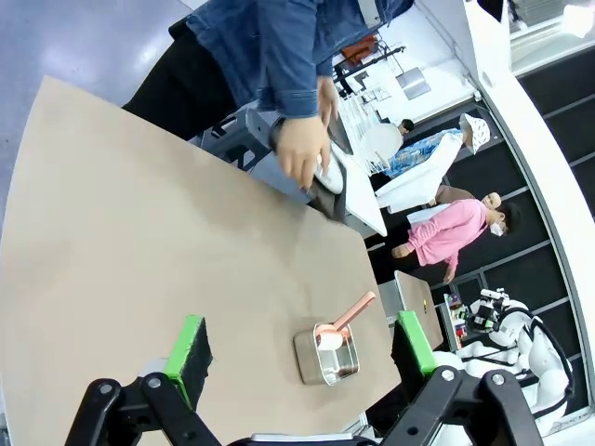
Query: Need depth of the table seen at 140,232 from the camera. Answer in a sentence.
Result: Looking through the camera, the table seen at 140,232 is about 431 millimetres away.
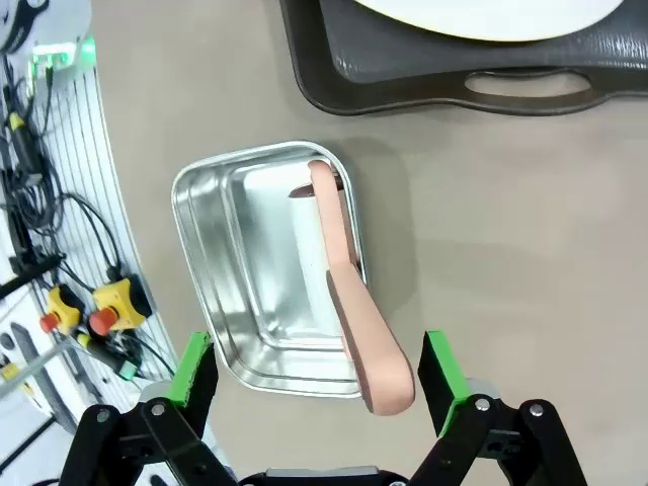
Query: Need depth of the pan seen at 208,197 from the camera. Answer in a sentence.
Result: Looking through the camera, the pan seen at 208,197 is about 267 millimetres away.
